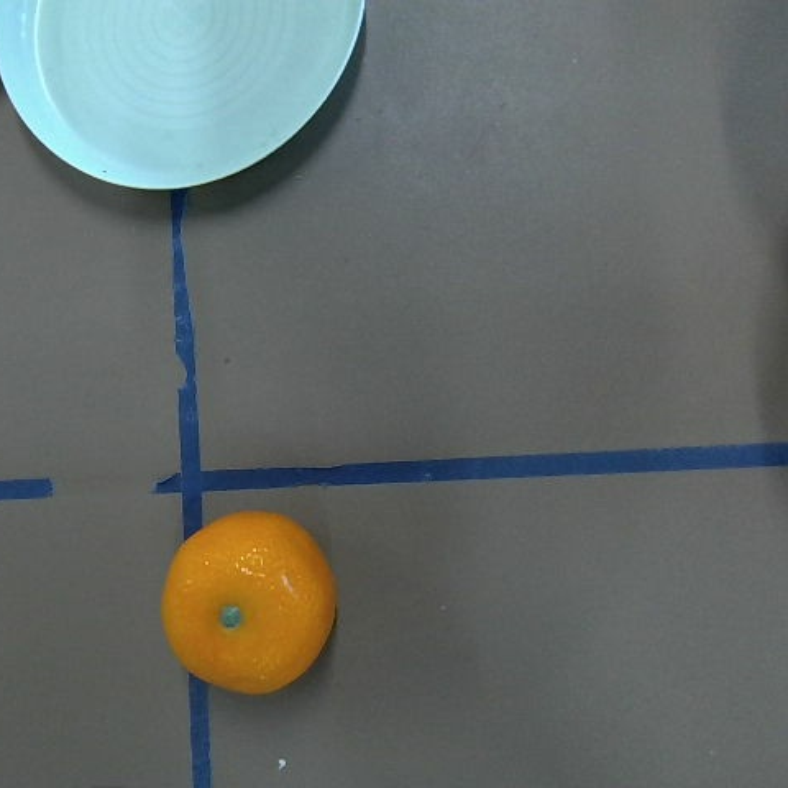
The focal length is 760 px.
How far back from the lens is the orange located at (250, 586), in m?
0.304 m

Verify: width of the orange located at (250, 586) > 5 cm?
Yes

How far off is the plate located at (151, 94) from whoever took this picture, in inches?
14.9 in

